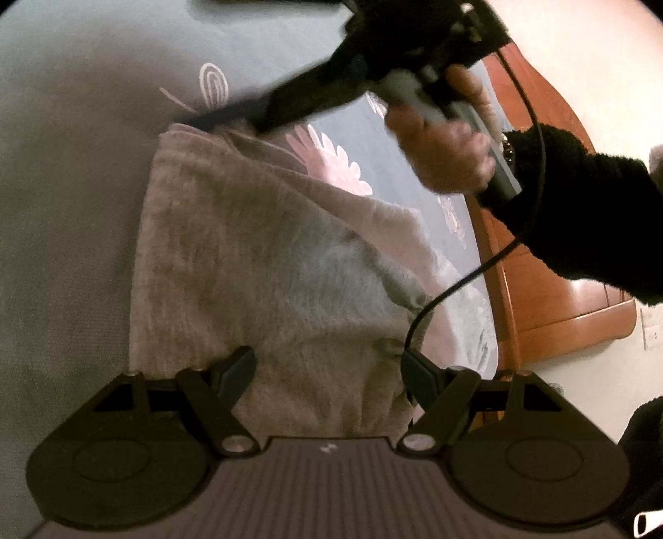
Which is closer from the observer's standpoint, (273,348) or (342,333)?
(273,348)

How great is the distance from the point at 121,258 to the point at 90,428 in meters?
0.075

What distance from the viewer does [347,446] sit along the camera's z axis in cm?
6.1

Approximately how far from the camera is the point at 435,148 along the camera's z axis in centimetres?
16.5

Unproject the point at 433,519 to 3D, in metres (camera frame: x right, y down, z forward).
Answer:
(0.018, 0.041, 0.039)

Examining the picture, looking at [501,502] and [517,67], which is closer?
[501,502]

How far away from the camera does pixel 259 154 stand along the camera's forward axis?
0.193m

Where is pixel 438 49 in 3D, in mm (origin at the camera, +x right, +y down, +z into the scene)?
(61, -130, 131)

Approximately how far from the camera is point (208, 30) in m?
0.180

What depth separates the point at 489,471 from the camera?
0.155 feet

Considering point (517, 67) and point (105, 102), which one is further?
point (517, 67)

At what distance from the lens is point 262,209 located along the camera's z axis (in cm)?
15.9

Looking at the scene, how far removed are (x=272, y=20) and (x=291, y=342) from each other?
36.8 centimetres

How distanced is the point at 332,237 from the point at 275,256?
1.64 inches

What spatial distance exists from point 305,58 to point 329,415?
380 mm

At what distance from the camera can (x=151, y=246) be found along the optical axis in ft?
0.372

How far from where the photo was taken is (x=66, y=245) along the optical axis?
0.279 ft

